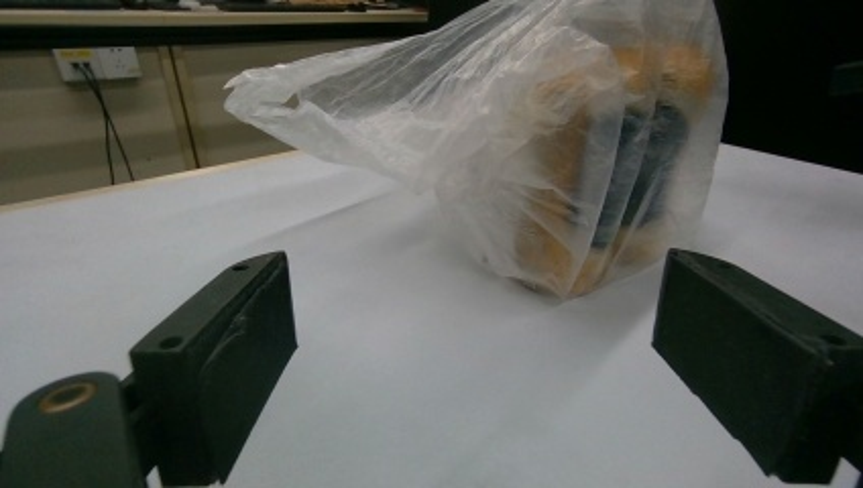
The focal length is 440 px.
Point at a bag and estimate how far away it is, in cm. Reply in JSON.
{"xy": [528, 143], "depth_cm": 21.0}
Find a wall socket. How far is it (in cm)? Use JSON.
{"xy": [96, 64], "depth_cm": 113.2}
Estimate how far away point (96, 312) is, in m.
0.239
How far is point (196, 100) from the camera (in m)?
1.362
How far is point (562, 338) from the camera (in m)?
0.237
